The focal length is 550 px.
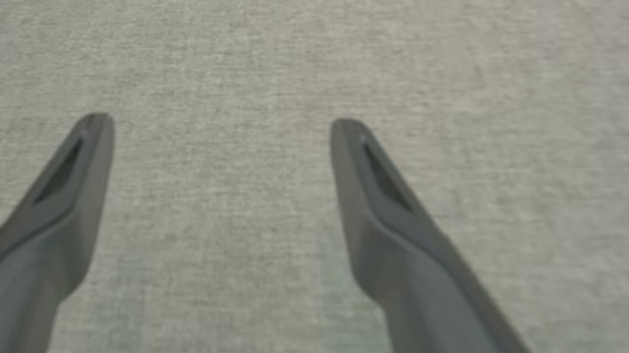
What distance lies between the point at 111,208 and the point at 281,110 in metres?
0.053

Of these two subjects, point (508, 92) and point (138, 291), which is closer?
point (138, 291)

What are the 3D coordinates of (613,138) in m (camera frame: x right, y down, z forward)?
(0.072, -0.010, 0.144)

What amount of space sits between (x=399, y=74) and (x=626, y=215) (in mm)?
63

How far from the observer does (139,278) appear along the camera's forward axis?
125 millimetres

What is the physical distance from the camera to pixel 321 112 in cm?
15.1

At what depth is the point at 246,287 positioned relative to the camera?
0.124 metres

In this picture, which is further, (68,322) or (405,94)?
(405,94)

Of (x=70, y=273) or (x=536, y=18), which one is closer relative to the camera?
(x=70, y=273)

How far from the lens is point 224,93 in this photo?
6.18 inches

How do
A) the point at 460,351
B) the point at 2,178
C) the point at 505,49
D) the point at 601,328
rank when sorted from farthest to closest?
1. the point at 505,49
2. the point at 2,178
3. the point at 601,328
4. the point at 460,351

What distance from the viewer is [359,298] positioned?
0.122 m

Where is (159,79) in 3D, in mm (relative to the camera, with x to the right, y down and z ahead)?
(-47, -30, 162)

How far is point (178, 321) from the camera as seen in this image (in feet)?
0.392

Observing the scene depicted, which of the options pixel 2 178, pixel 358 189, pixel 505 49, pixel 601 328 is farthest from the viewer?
pixel 505 49

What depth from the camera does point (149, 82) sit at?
161 mm

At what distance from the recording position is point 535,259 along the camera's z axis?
127 millimetres

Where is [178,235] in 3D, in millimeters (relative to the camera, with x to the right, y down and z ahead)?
(-32, 14, 131)

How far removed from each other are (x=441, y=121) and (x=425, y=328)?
0.270 feet

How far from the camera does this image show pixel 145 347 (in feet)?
0.382

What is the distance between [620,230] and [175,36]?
13.1 cm

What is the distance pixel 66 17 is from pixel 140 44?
0.037 meters
